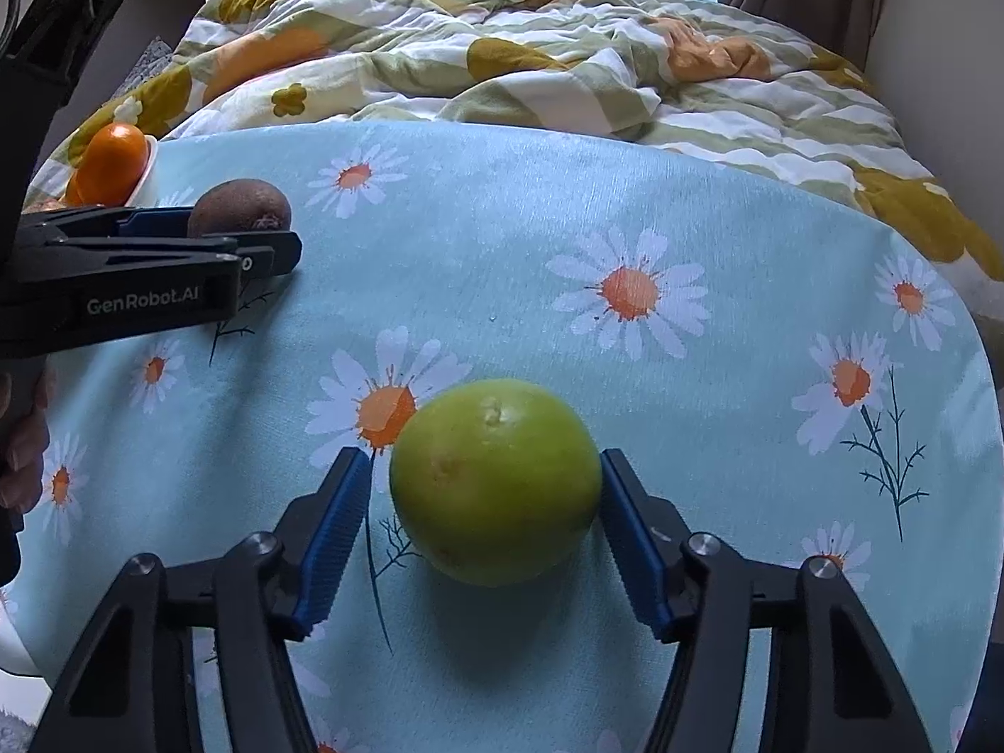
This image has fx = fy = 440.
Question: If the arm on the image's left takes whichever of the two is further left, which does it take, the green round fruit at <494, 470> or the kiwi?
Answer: the kiwi

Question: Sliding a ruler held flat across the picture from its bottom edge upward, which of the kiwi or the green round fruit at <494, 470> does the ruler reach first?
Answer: the green round fruit

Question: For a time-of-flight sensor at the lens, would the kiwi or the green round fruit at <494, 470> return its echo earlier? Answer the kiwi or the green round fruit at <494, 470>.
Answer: the green round fruit

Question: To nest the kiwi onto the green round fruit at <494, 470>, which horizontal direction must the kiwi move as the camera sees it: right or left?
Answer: right

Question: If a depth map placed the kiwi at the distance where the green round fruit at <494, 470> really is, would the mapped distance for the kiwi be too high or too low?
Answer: too low

